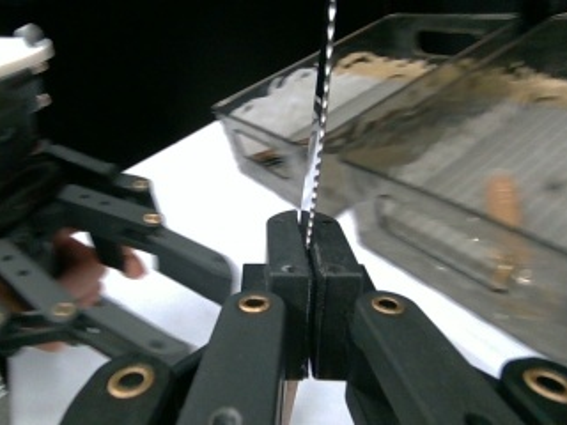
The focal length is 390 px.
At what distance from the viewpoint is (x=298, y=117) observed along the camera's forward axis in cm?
45.3

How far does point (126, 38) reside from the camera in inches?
32.09

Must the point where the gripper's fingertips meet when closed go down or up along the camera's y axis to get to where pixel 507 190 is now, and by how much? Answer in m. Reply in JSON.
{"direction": "up", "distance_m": 0.022}

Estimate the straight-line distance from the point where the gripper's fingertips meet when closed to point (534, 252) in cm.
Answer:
11.9

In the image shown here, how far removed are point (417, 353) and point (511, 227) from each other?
0.142 m

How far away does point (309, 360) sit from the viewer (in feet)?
0.272

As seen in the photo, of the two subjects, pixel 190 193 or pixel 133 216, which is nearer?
pixel 133 216

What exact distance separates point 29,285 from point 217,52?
925 millimetres

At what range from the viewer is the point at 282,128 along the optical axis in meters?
0.446

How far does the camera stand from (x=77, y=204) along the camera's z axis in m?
0.166

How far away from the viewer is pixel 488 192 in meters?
0.285

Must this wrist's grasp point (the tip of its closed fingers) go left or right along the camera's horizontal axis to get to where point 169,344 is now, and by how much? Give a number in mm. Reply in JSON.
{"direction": "left", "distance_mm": 40}

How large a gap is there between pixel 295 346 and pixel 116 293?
28.9cm

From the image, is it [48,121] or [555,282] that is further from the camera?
[48,121]

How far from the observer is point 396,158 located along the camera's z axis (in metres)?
0.306

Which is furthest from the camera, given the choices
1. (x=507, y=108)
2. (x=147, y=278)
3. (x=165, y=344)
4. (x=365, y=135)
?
(x=507, y=108)

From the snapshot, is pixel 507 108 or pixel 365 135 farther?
pixel 507 108

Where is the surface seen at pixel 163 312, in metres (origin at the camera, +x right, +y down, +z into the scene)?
(-0.093, 0.078, 0.292)

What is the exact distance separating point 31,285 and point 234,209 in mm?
243

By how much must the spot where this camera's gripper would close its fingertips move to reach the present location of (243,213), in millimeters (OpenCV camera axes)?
(-40, -6, 252)

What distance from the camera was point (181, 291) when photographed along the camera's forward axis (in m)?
0.305

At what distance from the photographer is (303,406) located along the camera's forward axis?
0.213 m

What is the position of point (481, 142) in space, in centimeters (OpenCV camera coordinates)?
(17.6, -6.3, 35.4)

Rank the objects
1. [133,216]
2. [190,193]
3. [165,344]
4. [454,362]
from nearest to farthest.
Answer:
[454,362], [165,344], [133,216], [190,193]

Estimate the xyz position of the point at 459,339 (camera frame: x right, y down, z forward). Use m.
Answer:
(0.098, 0.071, 0.221)

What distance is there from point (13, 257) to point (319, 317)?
0.428 ft
